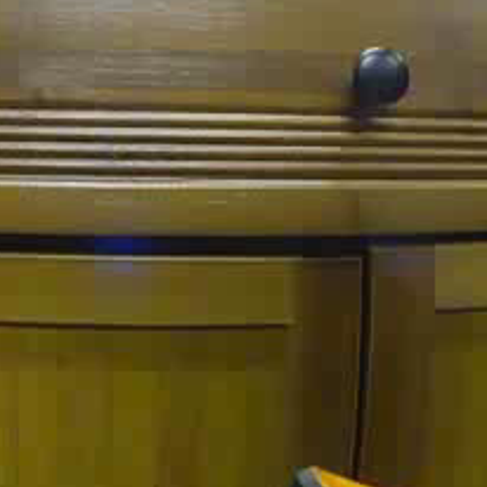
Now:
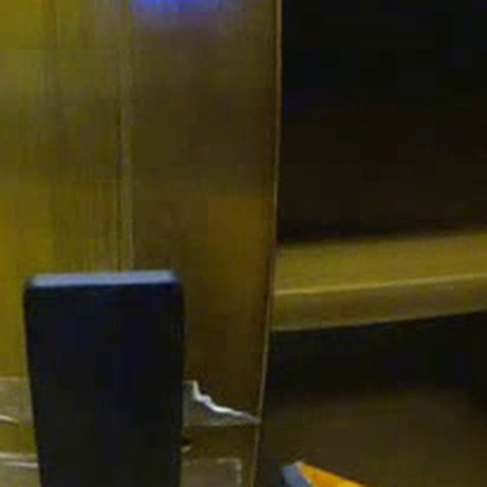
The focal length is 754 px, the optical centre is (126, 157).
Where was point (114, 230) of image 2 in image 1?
out of view
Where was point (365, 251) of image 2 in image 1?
out of view
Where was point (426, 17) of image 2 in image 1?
hidden
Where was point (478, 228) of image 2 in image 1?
out of view
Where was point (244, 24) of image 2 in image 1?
out of view
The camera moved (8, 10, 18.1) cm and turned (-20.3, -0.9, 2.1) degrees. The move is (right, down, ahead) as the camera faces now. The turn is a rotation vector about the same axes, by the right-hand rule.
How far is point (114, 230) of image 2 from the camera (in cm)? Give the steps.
Same point in image 1: out of view, so can't triangulate
Estimated depth ≈ 16.8 cm
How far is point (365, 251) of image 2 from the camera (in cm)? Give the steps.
Same point in image 1: out of view, so can't triangulate
Estimated depth ≈ 18.3 cm
